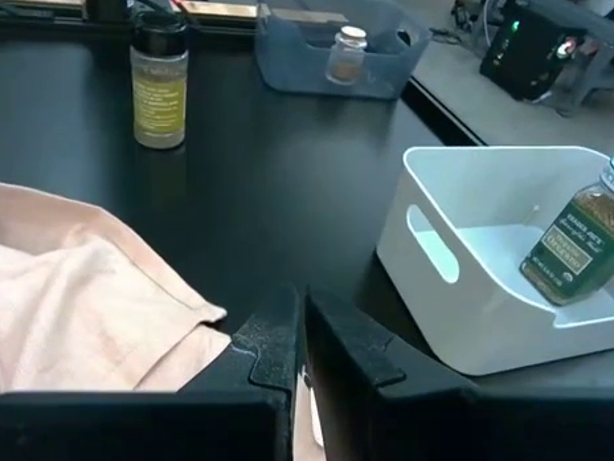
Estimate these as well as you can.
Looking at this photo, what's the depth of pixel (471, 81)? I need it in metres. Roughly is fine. 3.10 metres.
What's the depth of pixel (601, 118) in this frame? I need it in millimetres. 3062 millimetres.
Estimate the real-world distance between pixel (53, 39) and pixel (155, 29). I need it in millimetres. 279 millimetres.
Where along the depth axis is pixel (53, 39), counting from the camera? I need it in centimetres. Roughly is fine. 49 centimetres.
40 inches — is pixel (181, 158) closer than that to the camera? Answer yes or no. Yes.
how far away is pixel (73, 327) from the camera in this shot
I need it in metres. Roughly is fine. 0.21 metres.
